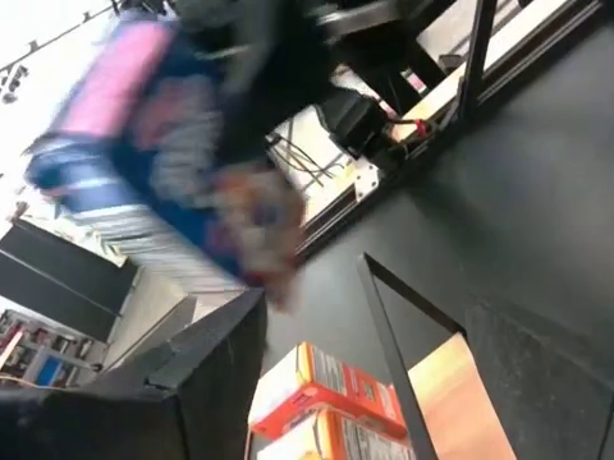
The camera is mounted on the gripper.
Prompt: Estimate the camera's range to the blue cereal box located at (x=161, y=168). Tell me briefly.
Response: Estimated at 15.7 cm.

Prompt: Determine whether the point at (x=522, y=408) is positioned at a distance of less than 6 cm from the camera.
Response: No

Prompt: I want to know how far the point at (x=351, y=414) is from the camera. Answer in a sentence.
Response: It's about 31.8 cm away.

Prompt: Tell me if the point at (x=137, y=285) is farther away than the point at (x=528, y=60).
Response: Yes

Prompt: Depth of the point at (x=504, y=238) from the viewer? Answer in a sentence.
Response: Its depth is about 44.4 cm.

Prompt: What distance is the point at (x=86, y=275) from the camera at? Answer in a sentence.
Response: Its depth is about 525.7 cm.

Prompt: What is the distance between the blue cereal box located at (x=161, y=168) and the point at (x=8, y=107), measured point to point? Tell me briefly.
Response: Roughly 605.6 cm in a straight line.

